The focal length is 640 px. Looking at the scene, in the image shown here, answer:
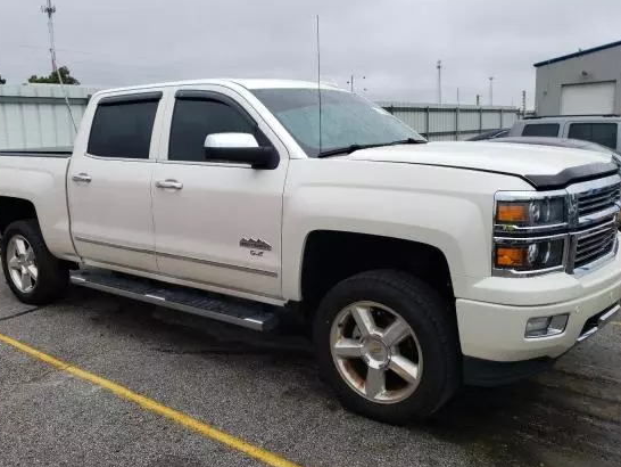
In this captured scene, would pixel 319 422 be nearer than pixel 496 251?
No

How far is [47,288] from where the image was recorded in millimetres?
5786

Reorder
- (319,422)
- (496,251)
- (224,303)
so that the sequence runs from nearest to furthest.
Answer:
(496,251)
(319,422)
(224,303)

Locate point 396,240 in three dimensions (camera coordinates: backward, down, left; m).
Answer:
(-3.49, 0.04, -0.47)

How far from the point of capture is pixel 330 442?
3.41 meters

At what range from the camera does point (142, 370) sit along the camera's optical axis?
442cm

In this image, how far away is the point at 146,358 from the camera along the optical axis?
4.66 m

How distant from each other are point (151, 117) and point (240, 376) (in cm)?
201

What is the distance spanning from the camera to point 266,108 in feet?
13.4

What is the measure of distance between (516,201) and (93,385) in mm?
2902

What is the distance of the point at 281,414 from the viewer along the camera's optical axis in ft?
12.3

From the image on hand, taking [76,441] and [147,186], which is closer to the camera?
[76,441]

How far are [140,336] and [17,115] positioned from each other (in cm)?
865

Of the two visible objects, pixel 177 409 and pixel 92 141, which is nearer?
pixel 177 409

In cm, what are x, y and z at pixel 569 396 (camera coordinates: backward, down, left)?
(-398, 101, -160)

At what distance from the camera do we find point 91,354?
4.74 meters

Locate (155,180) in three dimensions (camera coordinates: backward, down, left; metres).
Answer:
(-4.47, -0.37, 1.10)

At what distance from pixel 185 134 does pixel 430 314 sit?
220 centimetres

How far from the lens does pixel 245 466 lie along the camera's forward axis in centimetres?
318

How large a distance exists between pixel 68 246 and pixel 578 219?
13.1 feet

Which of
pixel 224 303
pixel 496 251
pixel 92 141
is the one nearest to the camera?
pixel 496 251

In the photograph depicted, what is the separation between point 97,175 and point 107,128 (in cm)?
42

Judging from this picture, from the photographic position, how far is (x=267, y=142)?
3.93 meters
